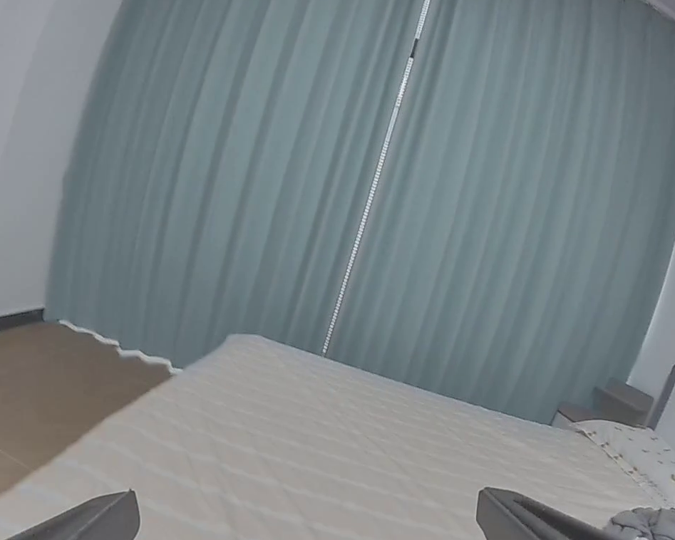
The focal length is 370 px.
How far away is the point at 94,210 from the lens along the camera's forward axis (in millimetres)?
1767

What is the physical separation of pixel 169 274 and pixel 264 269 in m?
0.50

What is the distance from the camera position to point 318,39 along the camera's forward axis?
1.71 m

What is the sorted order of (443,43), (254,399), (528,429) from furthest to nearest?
(443,43)
(528,429)
(254,399)

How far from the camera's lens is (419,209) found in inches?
68.11

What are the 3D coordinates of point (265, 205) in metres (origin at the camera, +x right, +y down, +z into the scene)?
(-0.340, -0.312, 1.749)

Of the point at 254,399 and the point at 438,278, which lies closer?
the point at 254,399

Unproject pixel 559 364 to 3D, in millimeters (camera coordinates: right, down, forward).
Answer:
(1173, 462, 1747)

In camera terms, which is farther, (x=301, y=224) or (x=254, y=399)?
(x=301, y=224)

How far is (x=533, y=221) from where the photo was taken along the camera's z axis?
5.616 feet

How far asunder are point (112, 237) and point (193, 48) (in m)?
1.08

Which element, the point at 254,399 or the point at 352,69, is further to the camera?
the point at 352,69

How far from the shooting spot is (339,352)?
69.43 inches

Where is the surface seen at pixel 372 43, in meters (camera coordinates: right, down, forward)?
(0.184, -1.117, 1.697)

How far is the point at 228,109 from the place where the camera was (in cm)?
173.0

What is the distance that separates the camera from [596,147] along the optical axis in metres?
1.68

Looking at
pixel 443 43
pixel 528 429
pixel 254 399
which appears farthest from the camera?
pixel 443 43

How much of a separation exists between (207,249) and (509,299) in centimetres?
150.5

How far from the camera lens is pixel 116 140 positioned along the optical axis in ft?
5.74

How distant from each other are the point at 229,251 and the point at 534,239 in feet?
4.87

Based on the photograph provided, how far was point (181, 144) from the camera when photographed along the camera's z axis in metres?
1.74

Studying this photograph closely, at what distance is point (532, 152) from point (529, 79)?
0.39m

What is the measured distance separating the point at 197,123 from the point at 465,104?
1305 millimetres
